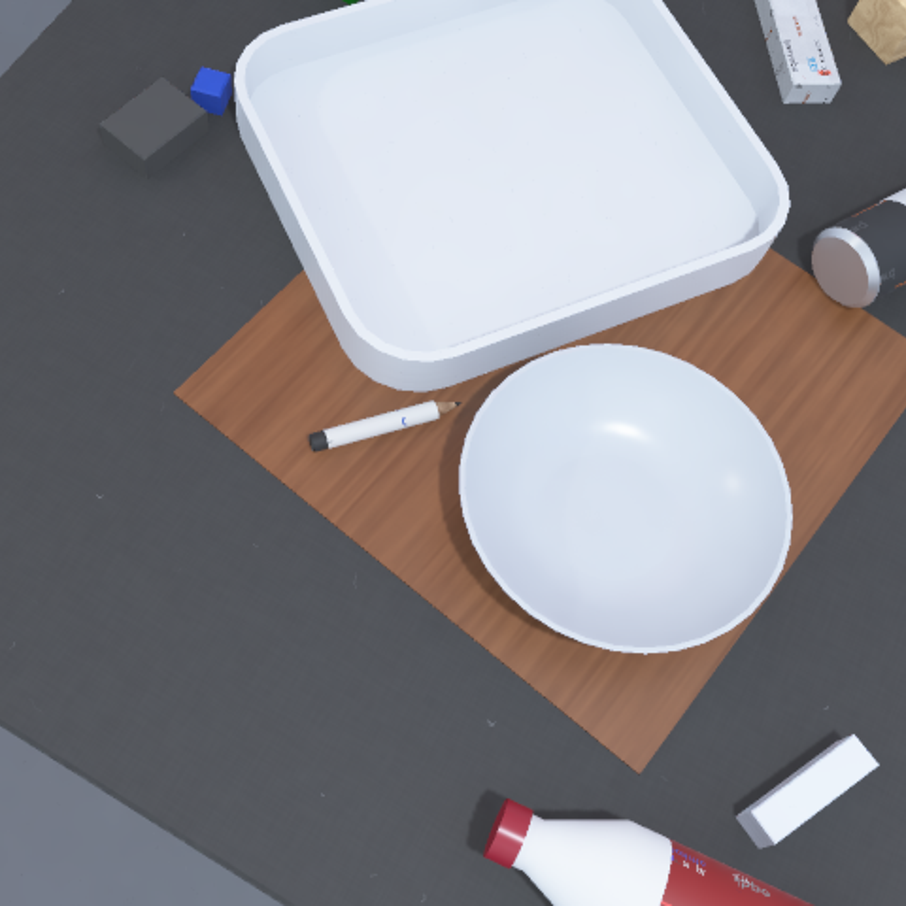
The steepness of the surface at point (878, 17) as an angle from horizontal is 90°.
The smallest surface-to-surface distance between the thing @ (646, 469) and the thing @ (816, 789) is 79 millimetres.
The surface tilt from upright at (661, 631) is 40°.
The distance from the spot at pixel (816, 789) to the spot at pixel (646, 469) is 194 millimetres.
